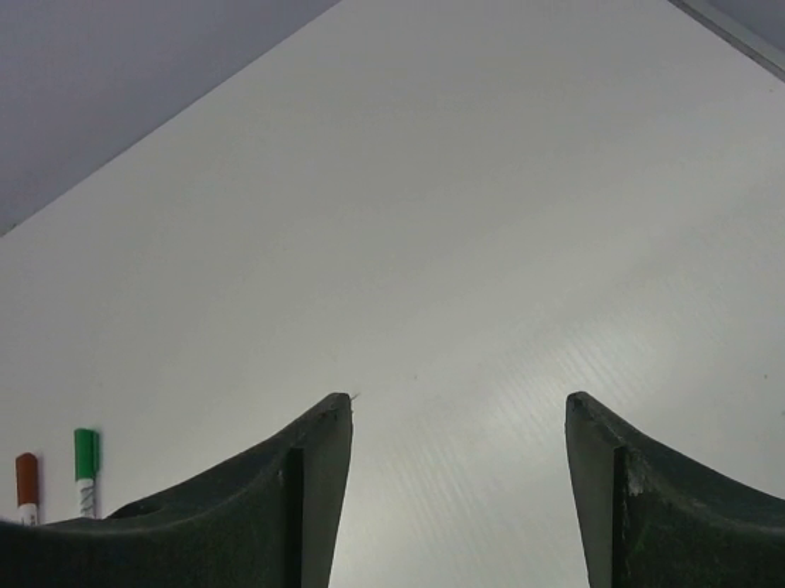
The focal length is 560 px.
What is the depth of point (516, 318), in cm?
33.6
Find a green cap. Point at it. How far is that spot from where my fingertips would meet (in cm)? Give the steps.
Where the fingertips would meet: pixel (457, 405), depth ≈ 15.0 cm
Green cap: pixel (86, 438), depth ≈ 40.0 cm
Forward = object depth − fingertip depth = 40.0 − 15.0 = 25.0 cm
Right of the fingertips ≈ -27.2 cm
Down from the fingertips ≈ 5.1 cm
Straight-line distance = √(forward² + right² + down²) = √(25.0² + (-27.2)² + 5.1²) = 37.3 cm
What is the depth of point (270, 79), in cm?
52.3
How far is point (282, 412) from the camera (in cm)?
36.2
